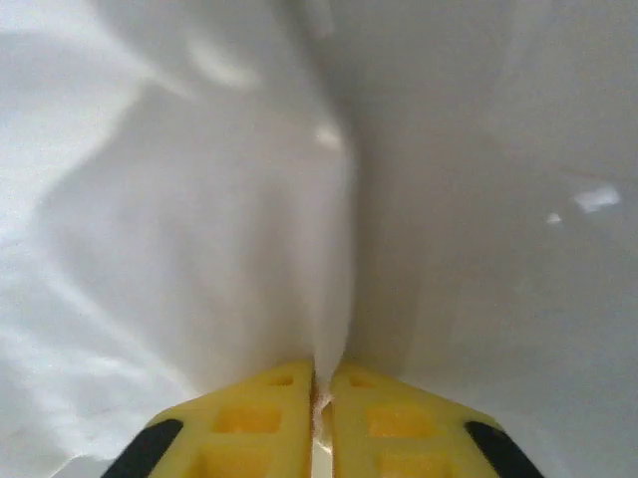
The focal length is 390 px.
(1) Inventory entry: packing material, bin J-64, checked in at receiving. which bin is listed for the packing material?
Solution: The packing material is listed in bin J-64.
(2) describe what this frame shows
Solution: A close-up of pale, wrinkled sheet-like material filling the view, with two yellow gripper fingers with black parts at the bottom edge.
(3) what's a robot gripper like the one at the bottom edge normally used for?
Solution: It's normally used for grasping and holding objects so they can be moved.
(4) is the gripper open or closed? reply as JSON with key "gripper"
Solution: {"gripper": "closed"}
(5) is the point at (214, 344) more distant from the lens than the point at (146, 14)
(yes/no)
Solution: Yes
